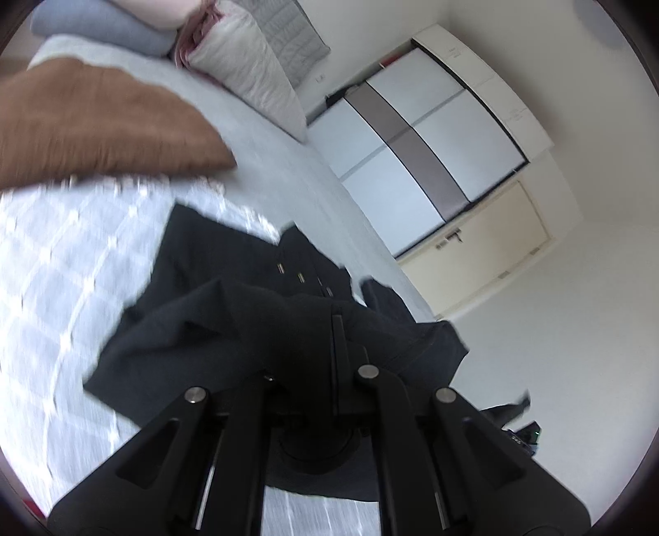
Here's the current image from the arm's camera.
(1) From the camera's viewpoint, is the spot at x=127, y=306 closer in than the spot at x=406, y=99? Answer yes or no.
Solution: Yes.
(2) Let me know the depth of the spot at x=384, y=106. No need to be exact.
Solution: 2.0 metres.
(3) Estimate depth: the spot at x=383, y=173. No need to be exact.
Solution: 2.1 metres.
(4) Depth to the spot at x=489, y=179, please. No need to be exact.
Solution: 1.8 metres.
(5) Distance of the spot at x=424, y=219 from the lens? No need to be exact.
Solution: 2.1 metres.
